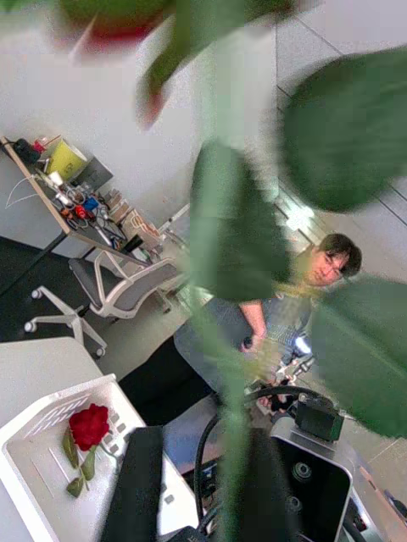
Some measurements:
I want to know how far the red rose at (88, 423) is from the camera.
=> 66 centimetres
I want to know how far the surface at (13, 489) is from the camera.
=> 48 centimetres
I want to know how far the surface at (274, 433) is from the camera.
=> 16 centimetres
I want to know how far the surface at (136, 129) is from the camera.
=> 256 centimetres
I want to know how far the surface at (32, 371) is from the camera.
=> 73 centimetres
